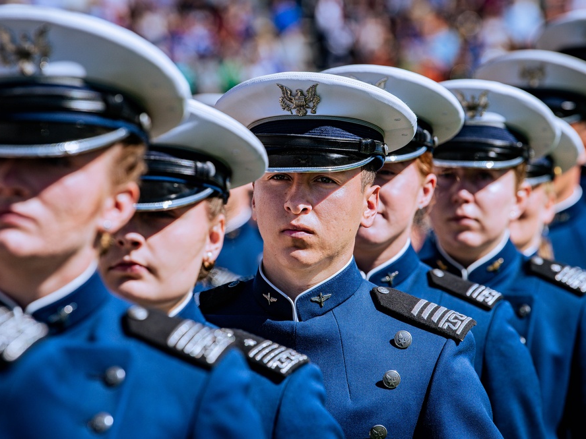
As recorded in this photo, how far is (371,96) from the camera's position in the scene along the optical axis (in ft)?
22.2

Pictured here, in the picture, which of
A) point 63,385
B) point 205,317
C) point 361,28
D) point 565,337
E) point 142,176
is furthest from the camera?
point 361,28

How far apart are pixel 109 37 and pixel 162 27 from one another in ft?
92.5

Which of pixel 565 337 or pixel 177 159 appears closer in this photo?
pixel 177 159

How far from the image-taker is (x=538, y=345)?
9.53 m

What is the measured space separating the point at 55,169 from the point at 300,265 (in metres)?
2.27

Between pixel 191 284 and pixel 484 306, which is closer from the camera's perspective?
pixel 191 284

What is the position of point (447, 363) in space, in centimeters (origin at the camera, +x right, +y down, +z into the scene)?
(60, 57, 698)

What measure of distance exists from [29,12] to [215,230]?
92.7 inches

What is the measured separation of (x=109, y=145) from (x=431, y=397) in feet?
8.02

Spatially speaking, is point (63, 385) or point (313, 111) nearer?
point (63, 385)

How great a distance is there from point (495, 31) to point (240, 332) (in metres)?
26.1

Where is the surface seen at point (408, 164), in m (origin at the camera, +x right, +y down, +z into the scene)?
(0.55, -0.26, 8.37)

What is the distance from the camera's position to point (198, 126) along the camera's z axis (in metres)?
6.18

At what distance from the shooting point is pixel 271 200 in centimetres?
681

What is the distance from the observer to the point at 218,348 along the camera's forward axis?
533 centimetres

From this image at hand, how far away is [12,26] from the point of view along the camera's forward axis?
4.59 meters

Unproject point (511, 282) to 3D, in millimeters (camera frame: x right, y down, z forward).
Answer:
(1238, 358, 10096)

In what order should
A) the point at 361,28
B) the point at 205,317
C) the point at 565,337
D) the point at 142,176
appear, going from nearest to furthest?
the point at 142,176, the point at 205,317, the point at 565,337, the point at 361,28

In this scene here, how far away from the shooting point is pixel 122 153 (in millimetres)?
4971

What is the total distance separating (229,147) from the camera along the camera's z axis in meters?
6.39

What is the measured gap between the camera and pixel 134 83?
4.99m

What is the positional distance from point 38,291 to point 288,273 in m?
2.19
